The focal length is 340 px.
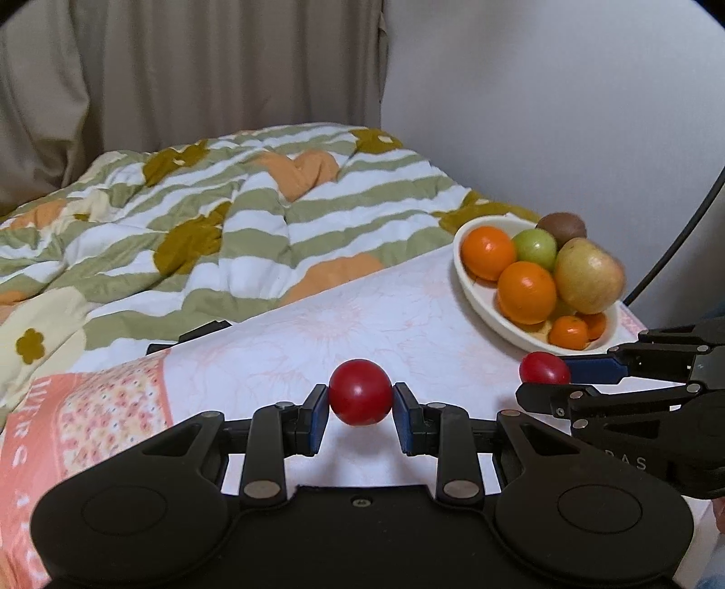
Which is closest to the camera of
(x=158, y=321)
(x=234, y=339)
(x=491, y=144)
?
(x=234, y=339)

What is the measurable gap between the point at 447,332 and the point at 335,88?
1.321 m

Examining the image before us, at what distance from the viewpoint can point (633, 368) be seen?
0.146m

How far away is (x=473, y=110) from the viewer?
85.4 centimetres

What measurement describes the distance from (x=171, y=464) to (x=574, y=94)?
945 millimetres

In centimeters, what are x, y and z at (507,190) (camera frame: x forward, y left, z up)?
(89.2, -42.9, 37.3)

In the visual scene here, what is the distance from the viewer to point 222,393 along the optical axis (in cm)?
22.8

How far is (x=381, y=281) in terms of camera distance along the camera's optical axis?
0.337 metres

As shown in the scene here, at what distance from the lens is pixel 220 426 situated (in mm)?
93

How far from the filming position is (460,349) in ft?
0.904

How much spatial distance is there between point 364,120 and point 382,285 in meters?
1.215

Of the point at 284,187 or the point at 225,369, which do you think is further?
the point at 284,187

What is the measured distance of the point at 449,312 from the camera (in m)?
0.302

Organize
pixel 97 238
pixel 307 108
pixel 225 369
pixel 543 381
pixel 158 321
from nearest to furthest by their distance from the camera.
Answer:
pixel 543 381
pixel 225 369
pixel 158 321
pixel 97 238
pixel 307 108

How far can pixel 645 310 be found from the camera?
62.1cm

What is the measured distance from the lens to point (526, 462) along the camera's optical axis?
0.068 meters

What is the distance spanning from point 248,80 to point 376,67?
490mm

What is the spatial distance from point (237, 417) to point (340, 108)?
141.5 centimetres

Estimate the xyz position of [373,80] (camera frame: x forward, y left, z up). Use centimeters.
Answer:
(109.8, -4.2, 92.3)

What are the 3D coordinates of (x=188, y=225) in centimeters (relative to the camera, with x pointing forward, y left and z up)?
(61.2, 35.6, 18.5)

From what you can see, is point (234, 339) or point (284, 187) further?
point (284, 187)

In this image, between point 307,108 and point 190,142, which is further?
point 307,108

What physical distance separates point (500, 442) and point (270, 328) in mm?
220
